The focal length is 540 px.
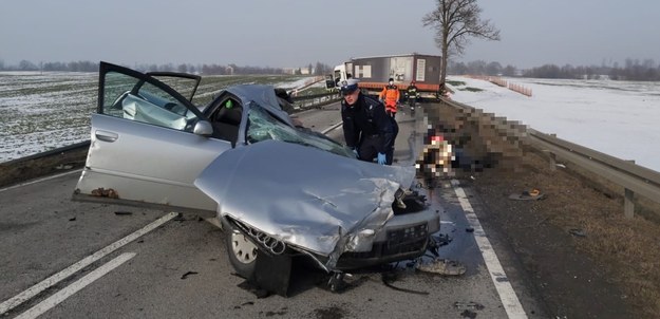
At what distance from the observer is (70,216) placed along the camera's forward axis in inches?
249

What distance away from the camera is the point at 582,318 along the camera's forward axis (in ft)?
11.8

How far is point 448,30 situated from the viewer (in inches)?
1893

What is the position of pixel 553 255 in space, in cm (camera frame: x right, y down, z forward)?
(203, 87, 490)

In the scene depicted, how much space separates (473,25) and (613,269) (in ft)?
152

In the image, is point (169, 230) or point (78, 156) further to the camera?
point (78, 156)

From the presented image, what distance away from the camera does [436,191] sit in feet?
25.7

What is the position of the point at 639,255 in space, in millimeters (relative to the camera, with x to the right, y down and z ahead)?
(2764, 854, 4820)

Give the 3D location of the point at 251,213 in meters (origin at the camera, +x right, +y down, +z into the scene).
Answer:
(-0.52, 0.36, 3.61)

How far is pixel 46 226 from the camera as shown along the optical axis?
19.3 ft

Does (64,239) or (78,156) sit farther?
(78,156)

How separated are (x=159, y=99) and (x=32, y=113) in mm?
26673

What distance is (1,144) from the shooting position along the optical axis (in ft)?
51.8

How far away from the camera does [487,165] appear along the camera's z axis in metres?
8.55

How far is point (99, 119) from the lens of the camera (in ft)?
15.6

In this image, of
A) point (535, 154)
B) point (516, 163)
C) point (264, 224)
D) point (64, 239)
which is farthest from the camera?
point (535, 154)

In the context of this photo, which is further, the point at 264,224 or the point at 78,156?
the point at 78,156

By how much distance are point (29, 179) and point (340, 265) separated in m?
7.48

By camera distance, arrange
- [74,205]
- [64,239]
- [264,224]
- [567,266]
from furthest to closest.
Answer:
[74,205]
[64,239]
[567,266]
[264,224]

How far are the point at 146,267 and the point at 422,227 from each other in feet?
7.69

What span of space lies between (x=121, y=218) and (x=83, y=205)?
101 cm

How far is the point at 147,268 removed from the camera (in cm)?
455

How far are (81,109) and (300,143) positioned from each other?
29.9 meters
